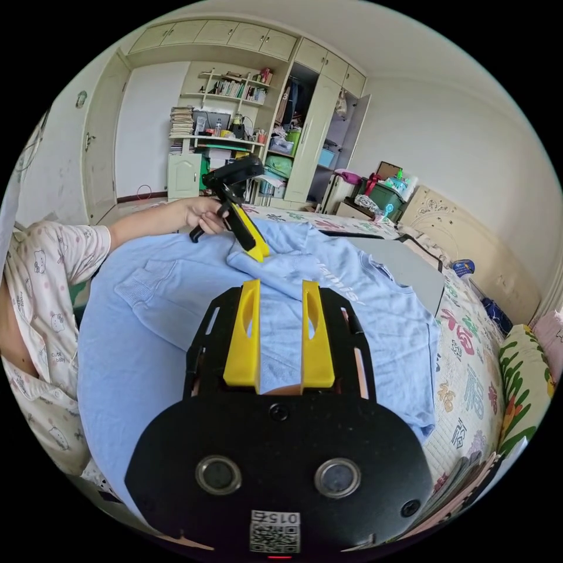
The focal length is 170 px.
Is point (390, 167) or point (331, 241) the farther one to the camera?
point (390, 167)

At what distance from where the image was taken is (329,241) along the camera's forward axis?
64.6 cm

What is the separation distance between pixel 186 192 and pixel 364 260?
2616 millimetres

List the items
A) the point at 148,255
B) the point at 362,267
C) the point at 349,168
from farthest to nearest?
1. the point at 349,168
2. the point at 362,267
3. the point at 148,255

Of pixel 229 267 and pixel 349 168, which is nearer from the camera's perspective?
pixel 229 267

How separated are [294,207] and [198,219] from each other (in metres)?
2.969

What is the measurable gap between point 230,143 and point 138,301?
293.6 cm

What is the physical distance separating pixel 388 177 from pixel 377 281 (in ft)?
7.686

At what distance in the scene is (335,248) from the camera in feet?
1.991

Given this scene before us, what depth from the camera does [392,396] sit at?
0.206m

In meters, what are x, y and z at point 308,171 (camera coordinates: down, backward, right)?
(-2.100, -2.631, 0.527)

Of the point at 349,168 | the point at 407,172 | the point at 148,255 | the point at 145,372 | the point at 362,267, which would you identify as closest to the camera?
the point at 145,372

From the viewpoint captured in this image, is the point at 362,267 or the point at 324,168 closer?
the point at 362,267

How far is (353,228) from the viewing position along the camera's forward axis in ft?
3.594

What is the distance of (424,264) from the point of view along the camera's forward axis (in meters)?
0.978

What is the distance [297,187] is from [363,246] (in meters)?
2.585

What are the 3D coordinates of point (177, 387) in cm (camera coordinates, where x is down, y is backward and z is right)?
(13.3, -16.7, -13.4)

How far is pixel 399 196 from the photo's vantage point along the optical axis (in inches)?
68.81

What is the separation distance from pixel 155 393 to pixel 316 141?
3.508m

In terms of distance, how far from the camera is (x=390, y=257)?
0.778 meters

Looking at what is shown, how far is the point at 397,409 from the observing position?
0.615ft

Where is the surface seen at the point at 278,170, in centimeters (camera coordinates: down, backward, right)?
(-197.9, -248.8, -3.7)

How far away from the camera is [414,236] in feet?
5.025
